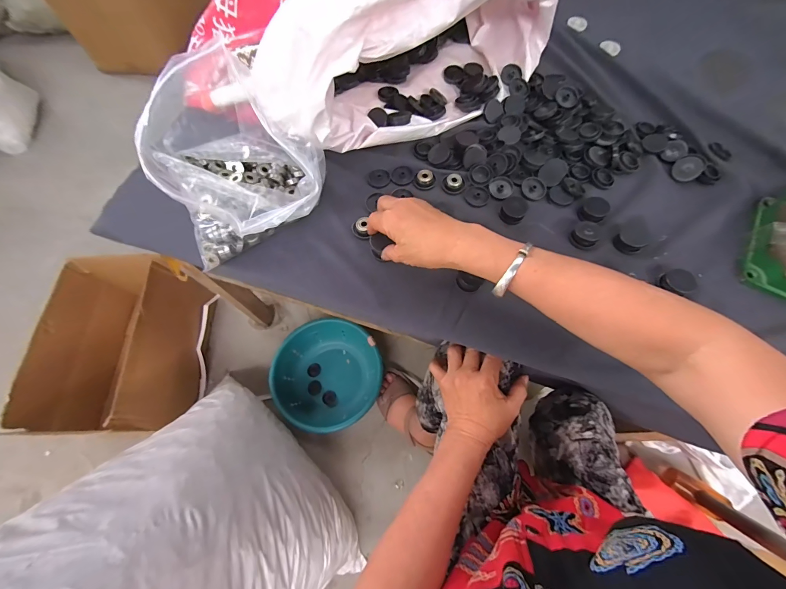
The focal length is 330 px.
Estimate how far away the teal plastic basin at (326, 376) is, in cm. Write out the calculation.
Endpoints: (268, 374), (384, 374)
Real span ≈ 28.6 cm
Span in the image = 384 - 268 = 116 px
Depth = focal length · real span / span in the image = 330 · 28.6 / 116 = 81.4 cm
